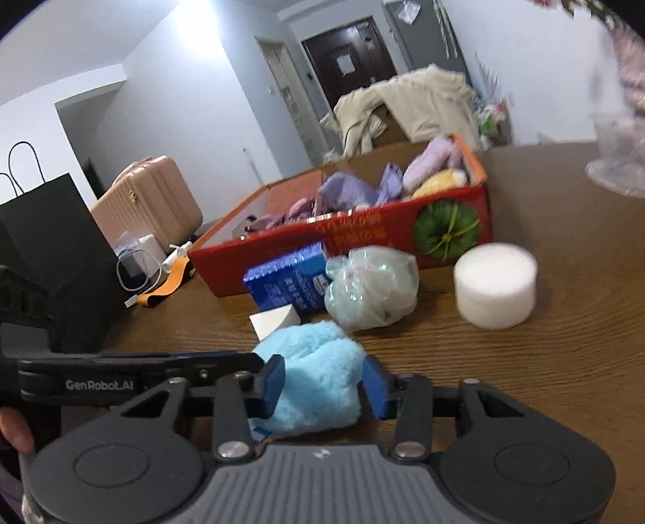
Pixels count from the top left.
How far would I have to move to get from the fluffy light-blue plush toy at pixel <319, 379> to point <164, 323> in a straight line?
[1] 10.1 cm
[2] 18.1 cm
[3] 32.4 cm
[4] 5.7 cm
[3] 32.4 cm

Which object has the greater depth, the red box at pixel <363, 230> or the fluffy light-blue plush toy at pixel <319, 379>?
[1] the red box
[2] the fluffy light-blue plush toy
[1] the red box

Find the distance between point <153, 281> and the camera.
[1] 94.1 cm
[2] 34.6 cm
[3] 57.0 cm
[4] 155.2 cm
[3] 57.0 cm

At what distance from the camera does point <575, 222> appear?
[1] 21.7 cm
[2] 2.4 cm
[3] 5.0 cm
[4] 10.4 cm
[1] 21.7 cm

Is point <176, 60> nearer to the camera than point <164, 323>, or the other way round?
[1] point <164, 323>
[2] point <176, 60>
[1] point <164, 323>

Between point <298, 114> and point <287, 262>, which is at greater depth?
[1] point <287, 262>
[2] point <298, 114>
[2] point <298, 114>

